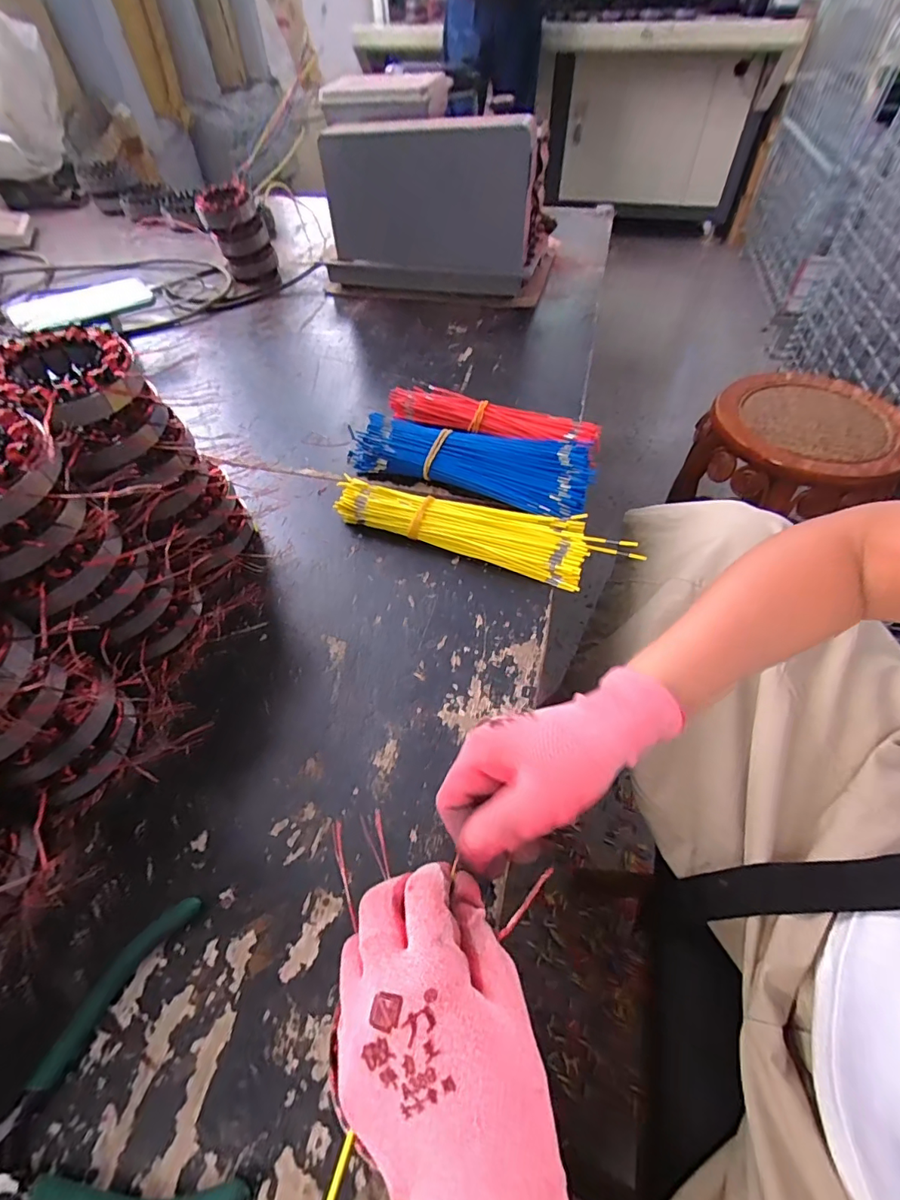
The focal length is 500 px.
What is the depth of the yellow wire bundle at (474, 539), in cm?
46.9
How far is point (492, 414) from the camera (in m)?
0.56
